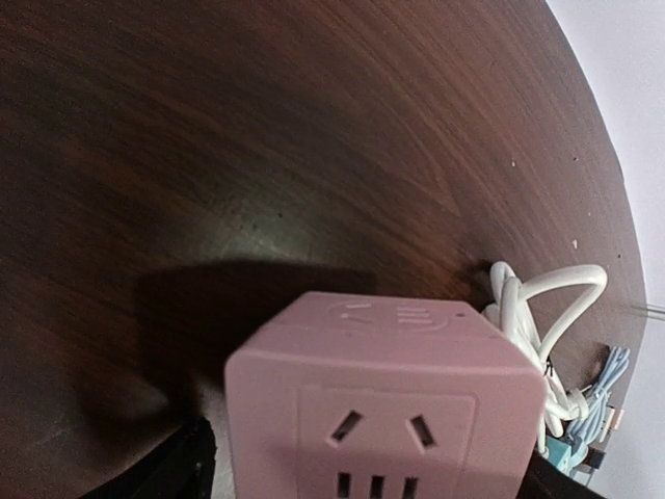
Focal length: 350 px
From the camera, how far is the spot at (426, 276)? approx. 14.9cm
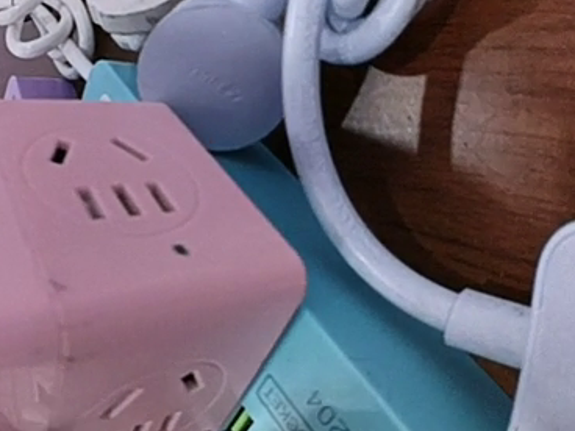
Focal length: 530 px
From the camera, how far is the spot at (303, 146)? approx. 9.9cm
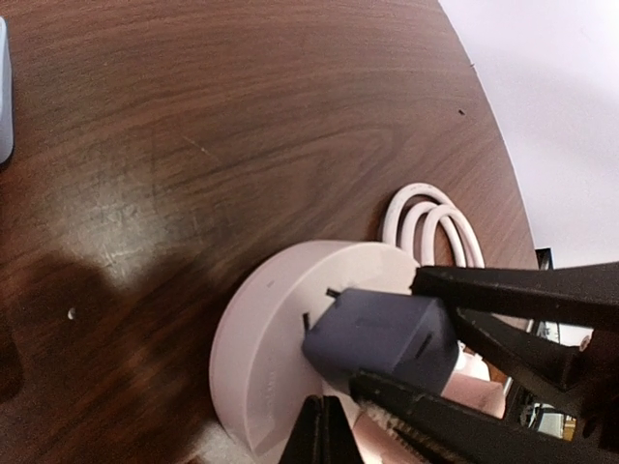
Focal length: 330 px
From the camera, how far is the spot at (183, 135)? approx. 11.3cm
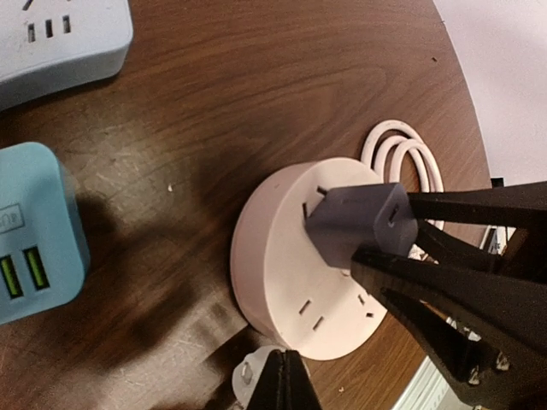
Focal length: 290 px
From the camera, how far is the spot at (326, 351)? approx. 12.6cm
